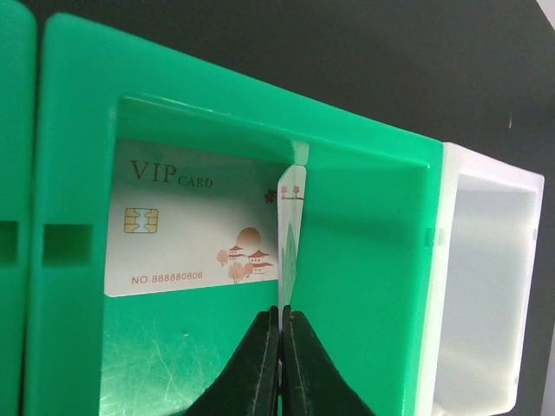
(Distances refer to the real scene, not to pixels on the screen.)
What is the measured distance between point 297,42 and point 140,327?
0.509ft

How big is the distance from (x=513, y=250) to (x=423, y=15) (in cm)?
17.6

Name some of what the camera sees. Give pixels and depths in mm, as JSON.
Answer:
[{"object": "white VIP card", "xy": [190, 220], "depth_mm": 130}, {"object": "white credit card", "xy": [295, 224], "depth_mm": 161}]

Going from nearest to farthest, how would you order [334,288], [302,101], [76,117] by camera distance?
[76,117]
[302,101]
[334,288]

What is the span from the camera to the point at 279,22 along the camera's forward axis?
0.168m

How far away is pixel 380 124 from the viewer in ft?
0.327

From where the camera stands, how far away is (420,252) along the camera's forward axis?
4.74 inches

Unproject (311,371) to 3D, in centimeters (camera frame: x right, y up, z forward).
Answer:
(0.6, -2.9, 6.1)

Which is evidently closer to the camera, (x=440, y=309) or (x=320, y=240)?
(x=440, y=309)

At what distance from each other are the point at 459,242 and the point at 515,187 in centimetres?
5.6

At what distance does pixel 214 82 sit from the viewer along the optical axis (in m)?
0.066

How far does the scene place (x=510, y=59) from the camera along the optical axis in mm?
342

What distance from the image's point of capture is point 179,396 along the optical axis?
14.9cm

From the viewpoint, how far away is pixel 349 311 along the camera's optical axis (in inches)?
5.58

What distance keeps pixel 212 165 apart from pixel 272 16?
8.7 cm

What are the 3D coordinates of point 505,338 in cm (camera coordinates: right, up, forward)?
(13.6, -7.7, 20.2)

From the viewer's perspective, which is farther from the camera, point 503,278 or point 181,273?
point 503,278

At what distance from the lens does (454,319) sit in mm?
223
